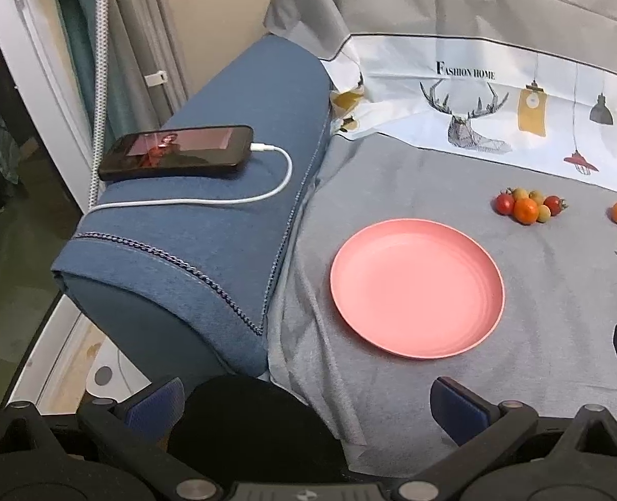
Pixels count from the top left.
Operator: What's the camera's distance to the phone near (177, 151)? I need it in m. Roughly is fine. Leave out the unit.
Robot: 0.36
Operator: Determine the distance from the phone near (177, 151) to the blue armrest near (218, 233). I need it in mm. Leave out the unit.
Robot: 109
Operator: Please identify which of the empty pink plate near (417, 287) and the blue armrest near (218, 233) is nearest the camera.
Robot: blue armrest
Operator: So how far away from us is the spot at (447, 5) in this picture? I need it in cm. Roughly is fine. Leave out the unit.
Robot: 59
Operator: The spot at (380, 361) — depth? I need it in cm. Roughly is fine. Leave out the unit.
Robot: 36
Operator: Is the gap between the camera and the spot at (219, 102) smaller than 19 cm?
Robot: No
